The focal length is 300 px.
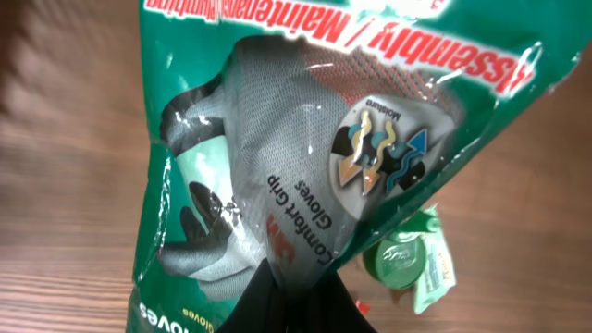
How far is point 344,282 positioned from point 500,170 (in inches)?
12.42

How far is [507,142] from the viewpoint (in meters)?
0.48

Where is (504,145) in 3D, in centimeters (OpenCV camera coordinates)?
(33.6, -3.5, 48.0)

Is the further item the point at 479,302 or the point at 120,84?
the point at 479,302

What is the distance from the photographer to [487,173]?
1.532ft

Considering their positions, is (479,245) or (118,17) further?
(479,245)

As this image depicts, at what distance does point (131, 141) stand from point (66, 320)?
7.35 inches

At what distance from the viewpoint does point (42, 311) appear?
286 millimetres

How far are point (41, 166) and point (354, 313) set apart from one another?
13.57 inches

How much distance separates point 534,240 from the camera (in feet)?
1.64

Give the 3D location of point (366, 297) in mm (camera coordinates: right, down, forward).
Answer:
(93, 172, 396)

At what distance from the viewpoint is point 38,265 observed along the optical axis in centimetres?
28.5

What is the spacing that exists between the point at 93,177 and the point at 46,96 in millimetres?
88

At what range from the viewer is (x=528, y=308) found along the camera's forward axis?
0.49m

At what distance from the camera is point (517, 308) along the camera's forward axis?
0.48 meters

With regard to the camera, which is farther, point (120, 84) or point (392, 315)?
point (392, 315)

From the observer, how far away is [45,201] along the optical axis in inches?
11.32
